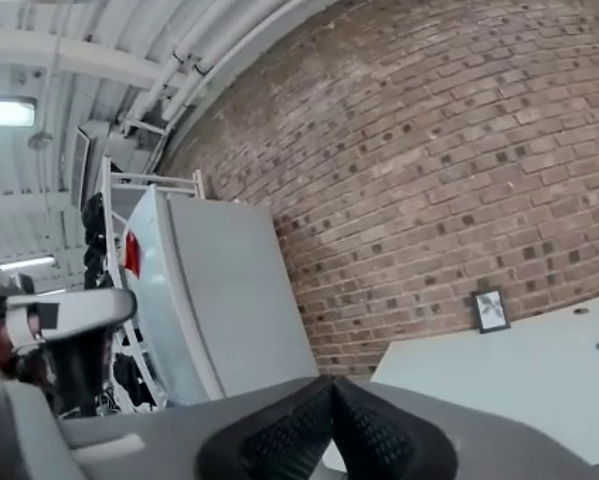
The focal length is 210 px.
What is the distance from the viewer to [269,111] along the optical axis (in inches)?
45.09

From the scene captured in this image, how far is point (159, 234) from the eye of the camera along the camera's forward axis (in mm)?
578

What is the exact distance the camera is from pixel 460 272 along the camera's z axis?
623 mm

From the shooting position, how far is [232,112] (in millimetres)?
1341

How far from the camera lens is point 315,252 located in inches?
38.72

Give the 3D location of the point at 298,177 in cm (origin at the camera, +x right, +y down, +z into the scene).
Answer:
(-1.0, -30.1, 103.1)

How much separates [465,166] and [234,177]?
1205 mm

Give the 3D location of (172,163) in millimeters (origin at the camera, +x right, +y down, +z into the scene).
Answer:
(-1197, -733, 1887)

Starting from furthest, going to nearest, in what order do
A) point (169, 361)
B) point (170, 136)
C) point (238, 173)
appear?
point (170, 136) > point (238, 173) > point (169, 361)

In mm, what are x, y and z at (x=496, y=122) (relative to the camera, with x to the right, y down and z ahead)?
(674, -460, 535)

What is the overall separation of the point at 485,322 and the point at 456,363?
0.21 metres

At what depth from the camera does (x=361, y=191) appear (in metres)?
0.85

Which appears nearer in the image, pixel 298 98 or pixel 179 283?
pixel 179 283

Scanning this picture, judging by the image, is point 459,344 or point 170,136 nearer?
point 459,344

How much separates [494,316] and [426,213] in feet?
1.47

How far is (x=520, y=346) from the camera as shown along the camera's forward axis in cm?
35.6

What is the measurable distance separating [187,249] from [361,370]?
0.89m

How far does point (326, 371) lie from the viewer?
96.3 centimetres

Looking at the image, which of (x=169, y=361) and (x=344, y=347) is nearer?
(x=169, y=361)

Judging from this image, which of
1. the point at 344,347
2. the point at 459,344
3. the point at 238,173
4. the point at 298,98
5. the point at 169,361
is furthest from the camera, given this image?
the point at 238,173

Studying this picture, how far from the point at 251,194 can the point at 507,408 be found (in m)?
1.35

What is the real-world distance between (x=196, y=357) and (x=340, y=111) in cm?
108.4

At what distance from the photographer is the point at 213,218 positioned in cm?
76.5
